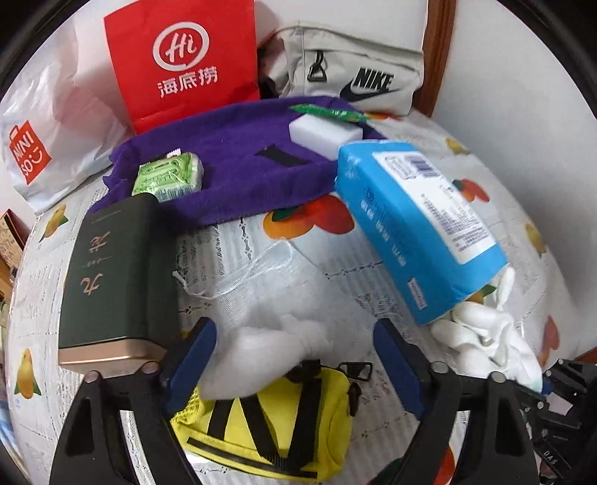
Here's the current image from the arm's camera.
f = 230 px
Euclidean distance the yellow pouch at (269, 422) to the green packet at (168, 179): 8.6 inches.
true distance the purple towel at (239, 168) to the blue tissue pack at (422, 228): 7.8 inches.
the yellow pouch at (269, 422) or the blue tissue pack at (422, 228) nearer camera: The yellow pouch.
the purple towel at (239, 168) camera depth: 9.4 inches.
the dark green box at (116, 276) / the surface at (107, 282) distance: 0.3 inches.
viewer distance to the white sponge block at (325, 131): 9.2 inches.
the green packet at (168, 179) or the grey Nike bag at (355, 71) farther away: The grey Nike bag.
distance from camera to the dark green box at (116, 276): 4.0 inches.
